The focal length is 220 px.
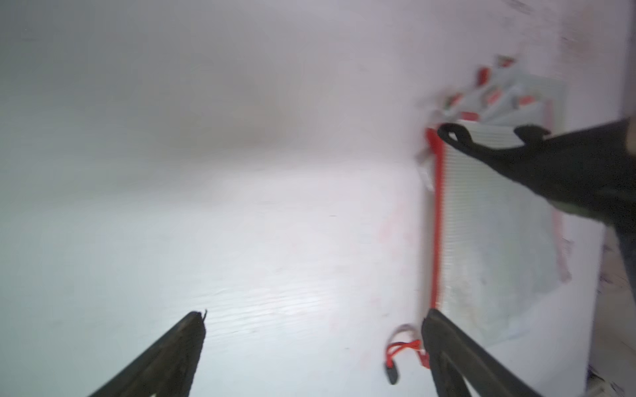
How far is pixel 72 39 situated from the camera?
13.5cm

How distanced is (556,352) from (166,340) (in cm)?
56.4

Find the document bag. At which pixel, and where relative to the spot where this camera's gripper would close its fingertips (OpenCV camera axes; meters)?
(482,223), offset (0.198, -0.020, 0.168)

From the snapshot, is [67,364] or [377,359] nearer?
[67,364]

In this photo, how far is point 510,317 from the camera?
0.992 feet

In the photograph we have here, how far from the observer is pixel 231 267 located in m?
0.176

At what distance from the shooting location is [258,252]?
0.181m

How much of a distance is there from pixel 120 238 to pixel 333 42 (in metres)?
0.213

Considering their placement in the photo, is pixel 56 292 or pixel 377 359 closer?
pixel 56 292

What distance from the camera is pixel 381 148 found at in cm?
21.0

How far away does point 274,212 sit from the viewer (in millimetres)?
183

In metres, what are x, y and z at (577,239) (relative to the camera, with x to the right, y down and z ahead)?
(0.417, 0.065, 0.351)

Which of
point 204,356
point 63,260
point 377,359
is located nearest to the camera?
point 63,260

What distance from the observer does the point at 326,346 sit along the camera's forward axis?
0.210 metres

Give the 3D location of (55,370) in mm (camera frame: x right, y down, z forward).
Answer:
(-170, 107, 145)

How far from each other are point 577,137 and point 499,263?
21.6 centimetres

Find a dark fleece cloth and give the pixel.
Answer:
(551, 160)

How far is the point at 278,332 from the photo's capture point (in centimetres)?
19.3

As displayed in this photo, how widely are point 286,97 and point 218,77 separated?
0.166 feet
